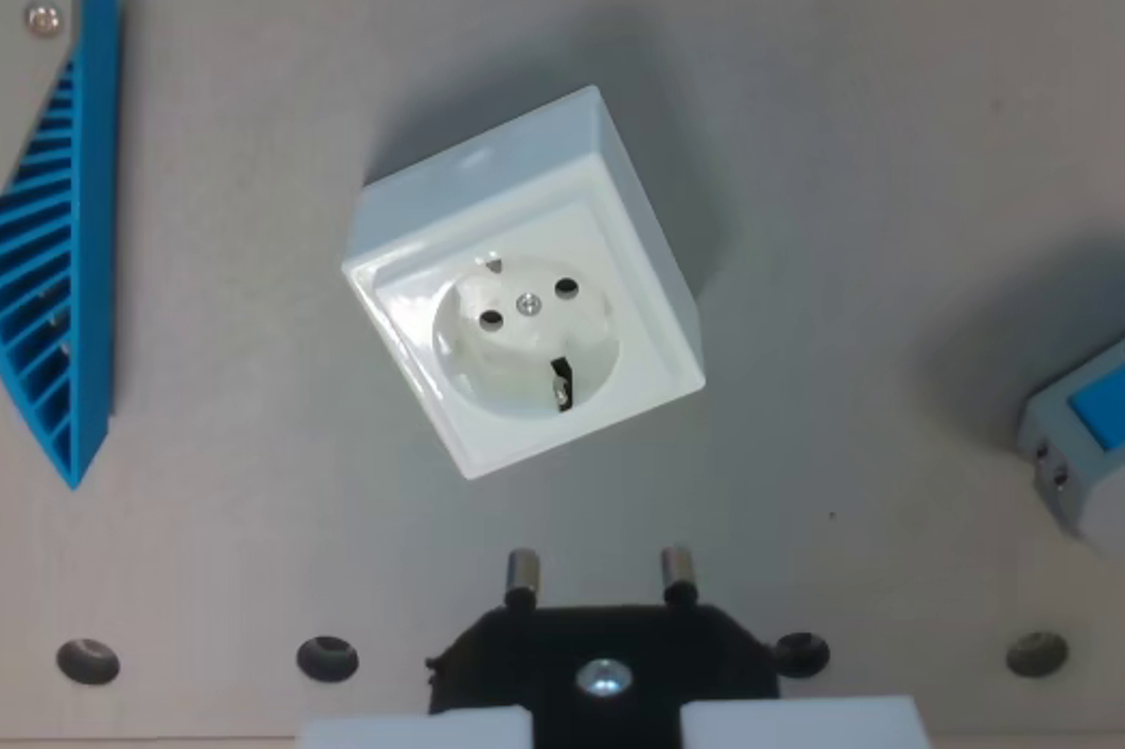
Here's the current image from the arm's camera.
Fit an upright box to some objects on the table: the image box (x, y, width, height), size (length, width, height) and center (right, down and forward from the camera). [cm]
- white power socket: [342, 88, 364, 390], [6.2, 6.1, 5.1], [-0.7, -2.4, 30.0] cm

